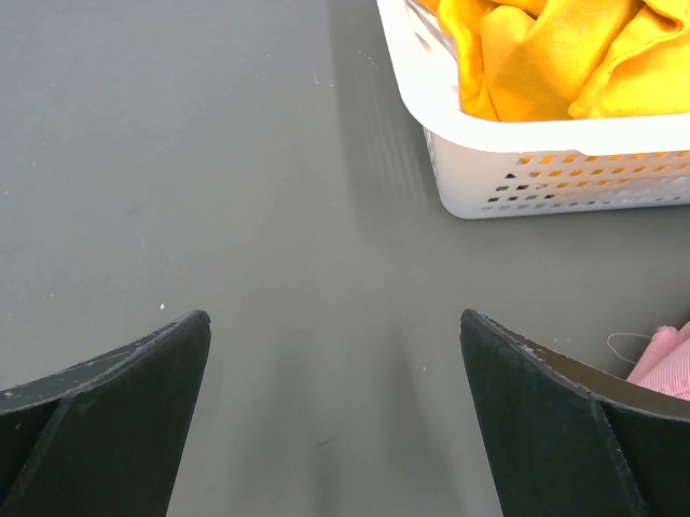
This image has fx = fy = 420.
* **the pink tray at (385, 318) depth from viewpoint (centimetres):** not in view
